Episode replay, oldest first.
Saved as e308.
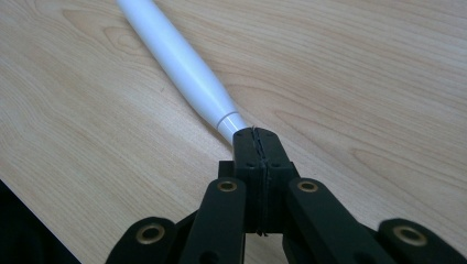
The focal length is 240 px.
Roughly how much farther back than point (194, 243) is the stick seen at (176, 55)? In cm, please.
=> The stick seen at (176, 55) is farther by 10.8 cm.
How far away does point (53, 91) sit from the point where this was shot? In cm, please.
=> Depth: 18.3 cm.
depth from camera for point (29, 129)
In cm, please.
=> Around 17.1 cm.
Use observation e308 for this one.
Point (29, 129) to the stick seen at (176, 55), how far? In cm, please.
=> Around 12.1 cm.
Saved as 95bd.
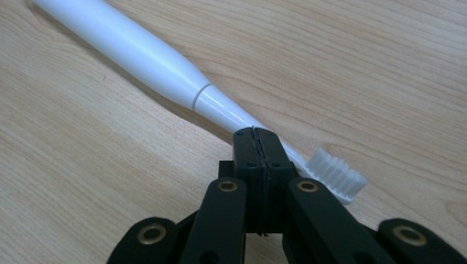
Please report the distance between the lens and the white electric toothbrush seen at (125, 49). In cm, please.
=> I'd say 12.7 cm.
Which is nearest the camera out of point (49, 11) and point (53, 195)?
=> Looks like point (53, 195).
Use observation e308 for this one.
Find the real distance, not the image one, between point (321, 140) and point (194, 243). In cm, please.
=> The distance is about 11.2 cm.
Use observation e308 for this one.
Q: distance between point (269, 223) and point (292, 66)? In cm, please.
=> roughly 11.9 cm
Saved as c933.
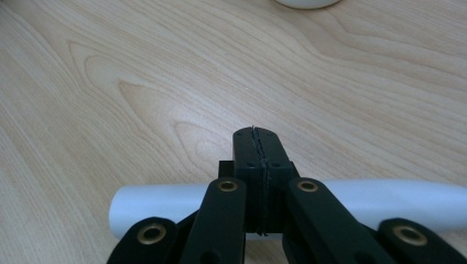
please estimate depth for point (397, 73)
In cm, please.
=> 13.9 cm.
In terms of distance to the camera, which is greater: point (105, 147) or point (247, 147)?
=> Point (105, 147).
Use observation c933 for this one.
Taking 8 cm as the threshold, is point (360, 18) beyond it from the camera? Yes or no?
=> Yes
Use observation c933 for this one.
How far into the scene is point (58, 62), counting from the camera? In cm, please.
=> 18.5 cm or so.
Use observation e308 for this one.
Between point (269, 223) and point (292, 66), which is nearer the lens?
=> The nearer one is point (269, 223).
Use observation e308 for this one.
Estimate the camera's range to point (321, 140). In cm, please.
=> About 14.2 cm from the camera.
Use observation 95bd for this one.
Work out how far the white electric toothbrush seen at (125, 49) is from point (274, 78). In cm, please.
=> My estimate is 8.2 cm.
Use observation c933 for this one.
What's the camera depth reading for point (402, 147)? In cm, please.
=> The depth is 12.2 cm.
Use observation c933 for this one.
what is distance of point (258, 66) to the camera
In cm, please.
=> 15.6 cm, roughly.
